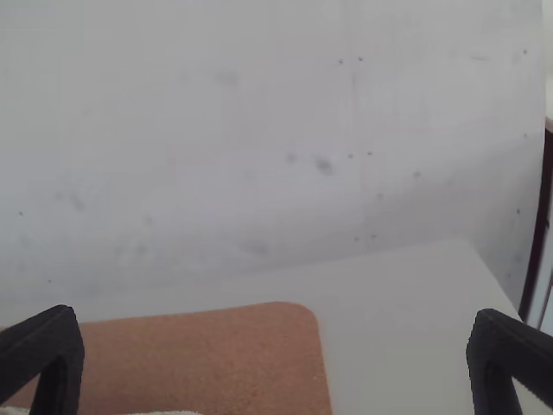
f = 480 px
> between point (225, 18) and point (391, 200) which is further from camera
Point (391, 200).
> From the viewpoint of this shot, is point (61, 55) under 50in away?
Yep.
> i need the depth for point (436, 170)
30.6in.
> How far away does point (391, 228) sit from the point where this was shot?
32.6in.
> Give me the depth of point (369, 221).
32.3in.
